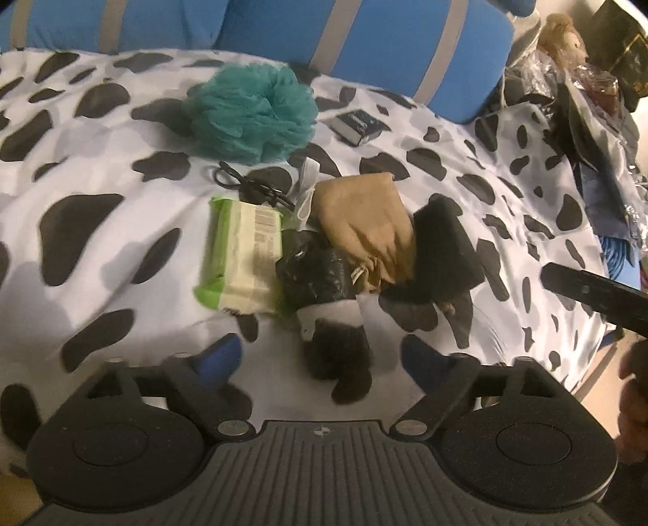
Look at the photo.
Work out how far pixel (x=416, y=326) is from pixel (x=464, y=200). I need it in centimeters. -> Approximately 25.7 cm
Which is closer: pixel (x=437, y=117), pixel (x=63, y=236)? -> Pixel (x=63, y=236)
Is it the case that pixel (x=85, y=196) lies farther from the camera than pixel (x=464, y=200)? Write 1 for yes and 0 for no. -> 0
